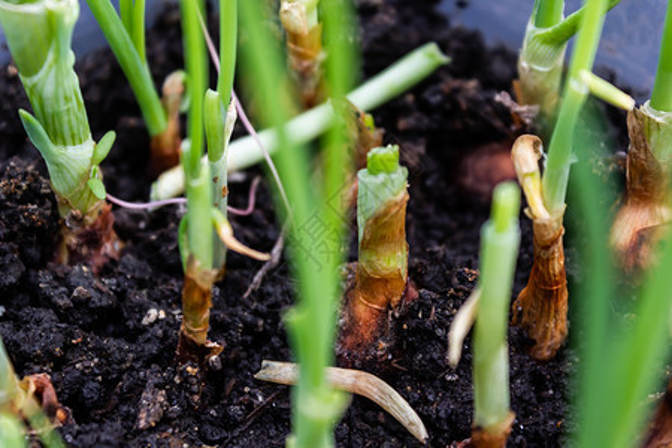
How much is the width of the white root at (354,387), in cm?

0.6 cm

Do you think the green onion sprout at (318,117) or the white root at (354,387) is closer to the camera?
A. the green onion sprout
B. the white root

B.

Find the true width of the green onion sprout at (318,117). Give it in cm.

0.7 cm

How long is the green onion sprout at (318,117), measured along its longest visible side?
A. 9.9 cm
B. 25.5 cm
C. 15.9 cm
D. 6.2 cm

A.

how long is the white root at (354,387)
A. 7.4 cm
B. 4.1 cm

B.

